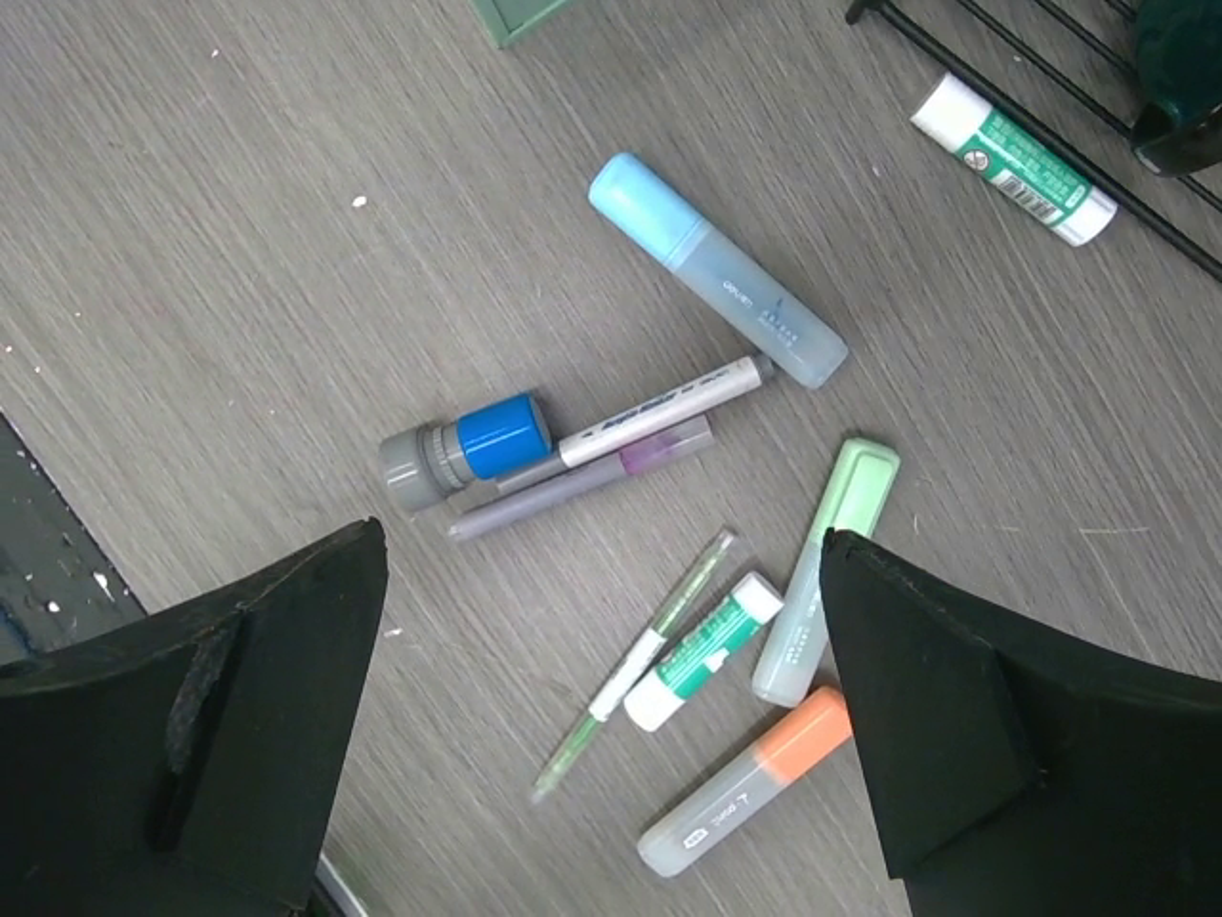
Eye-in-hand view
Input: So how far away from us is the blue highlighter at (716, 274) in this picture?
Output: about 28.5 cm
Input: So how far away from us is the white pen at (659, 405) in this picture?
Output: about 30.2 cm
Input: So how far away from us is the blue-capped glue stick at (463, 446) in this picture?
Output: about 29.1 cm
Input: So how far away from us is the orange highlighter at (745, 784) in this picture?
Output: about 32.3 cm
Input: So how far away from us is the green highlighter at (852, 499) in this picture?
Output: about 29.7 cm
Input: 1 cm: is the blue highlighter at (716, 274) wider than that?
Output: yes
